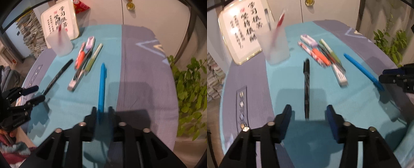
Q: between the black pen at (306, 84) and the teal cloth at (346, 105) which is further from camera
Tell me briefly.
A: That would be the black pen.
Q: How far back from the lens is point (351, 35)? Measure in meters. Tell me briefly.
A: 0.294m.
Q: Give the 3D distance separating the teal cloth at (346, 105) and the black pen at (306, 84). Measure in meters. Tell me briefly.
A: I get 0.084m.
